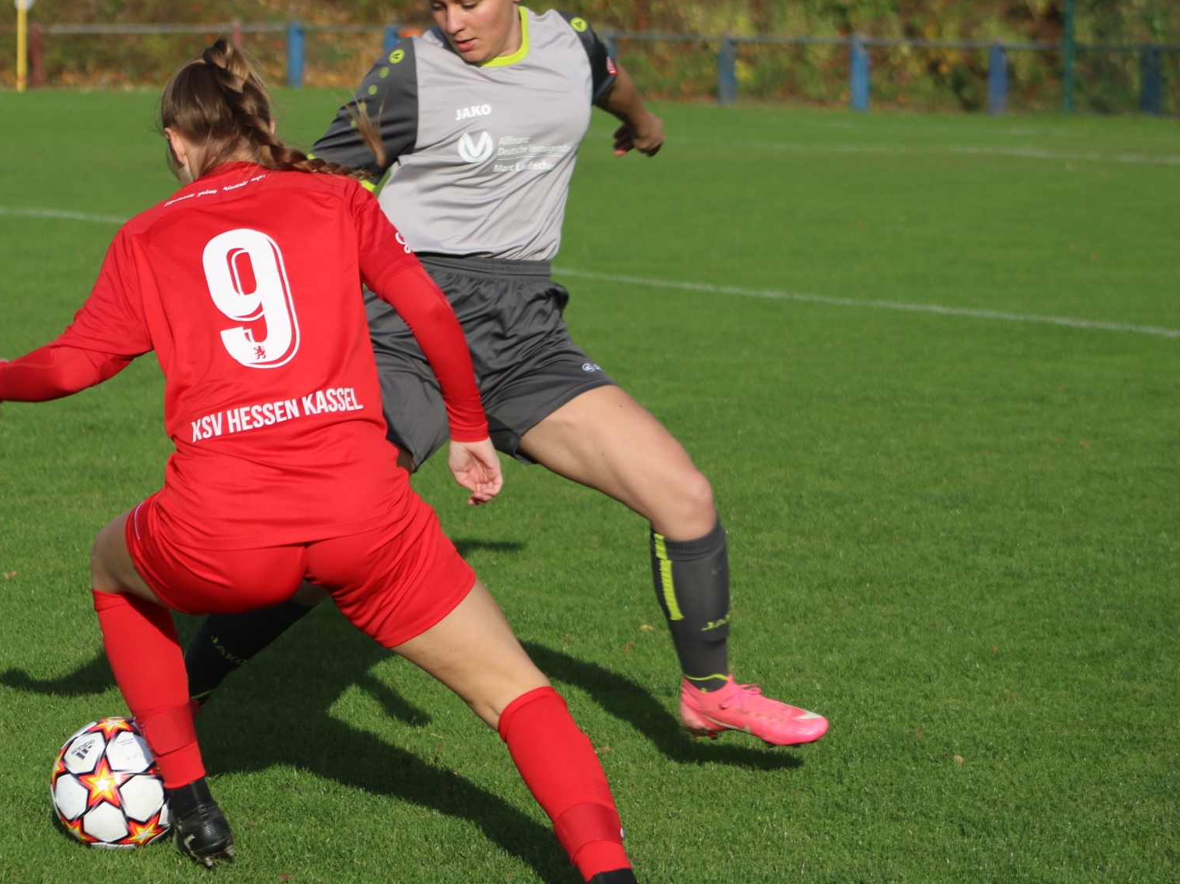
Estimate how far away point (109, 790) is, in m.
6.977
